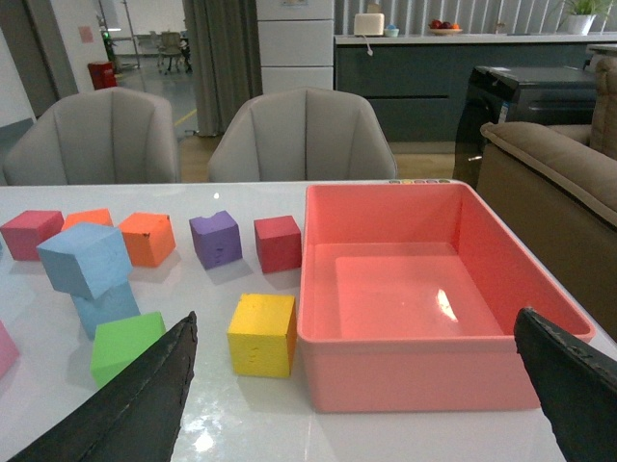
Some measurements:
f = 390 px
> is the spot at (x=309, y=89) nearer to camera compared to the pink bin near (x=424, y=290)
nope
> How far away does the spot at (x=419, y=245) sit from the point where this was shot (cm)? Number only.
61.8
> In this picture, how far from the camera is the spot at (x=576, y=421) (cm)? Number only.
7.9
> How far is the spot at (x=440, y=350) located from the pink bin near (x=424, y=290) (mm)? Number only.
219
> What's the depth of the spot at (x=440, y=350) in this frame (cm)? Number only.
31.1
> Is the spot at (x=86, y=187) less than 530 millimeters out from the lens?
nope
